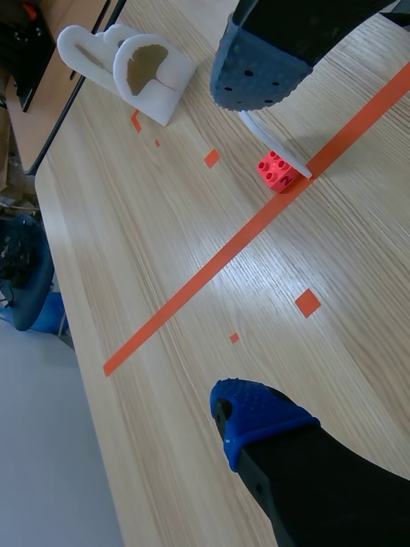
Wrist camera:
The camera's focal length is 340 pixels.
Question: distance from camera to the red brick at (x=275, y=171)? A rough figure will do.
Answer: 0.33 meters.

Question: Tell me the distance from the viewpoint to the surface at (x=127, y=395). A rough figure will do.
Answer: 0.46 meters.

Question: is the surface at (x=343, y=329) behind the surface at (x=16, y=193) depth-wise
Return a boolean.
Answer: False

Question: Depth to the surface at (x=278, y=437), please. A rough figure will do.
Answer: 0.09 meters.

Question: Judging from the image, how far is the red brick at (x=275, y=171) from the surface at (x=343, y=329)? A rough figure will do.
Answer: 0.16 meters.

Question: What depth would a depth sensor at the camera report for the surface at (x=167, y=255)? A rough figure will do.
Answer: 0.44 meters.

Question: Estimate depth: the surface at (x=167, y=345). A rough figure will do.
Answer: 0.42 meters.

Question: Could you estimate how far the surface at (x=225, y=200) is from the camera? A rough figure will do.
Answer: 0.39 meters.

